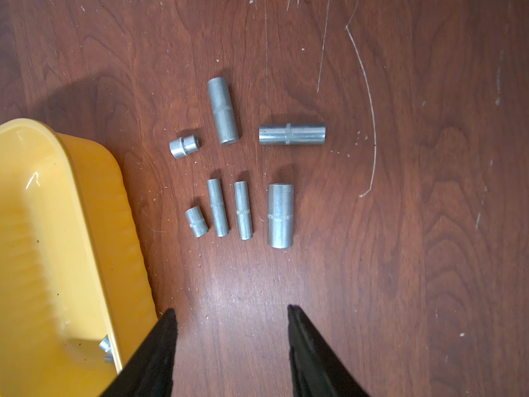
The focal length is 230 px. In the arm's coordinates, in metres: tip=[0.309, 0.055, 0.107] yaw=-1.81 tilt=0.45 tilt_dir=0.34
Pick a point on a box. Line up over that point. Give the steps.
Box: pixel (11, 239)
Where the gripper would land: (268, 248)
Offset right in the image ~ -0.278 m
Offset up in the image ~ -0.010 m (measured parallel to the ground, though from here the point appears above the landing spot)
Image right, in the arm's axes = (cos(yaw), sin(yaw)) = (cos(-1.81), sin(-1.81)) = (-0.237, -0.972)
Image up, in the arm's axes = (-sin(yaw), cos(yaw)) = (0.972, -0.237)
Move = offset right * image right + offset up * image up = -0.278 * (-0.237, -0.972) + (-0.010) * (0.972, -0.237) = (0.056, 0.273) m
Target = tip + move = (0.309, 0.055) + (0.056, 0.273) = (0.365, 0.328) m
Distance to move = sqrt(0.056**2 + 0.273**2) = 0.279 m
Lined up before the move (within 0.02 m)? 0.279 >= 0.02, so no
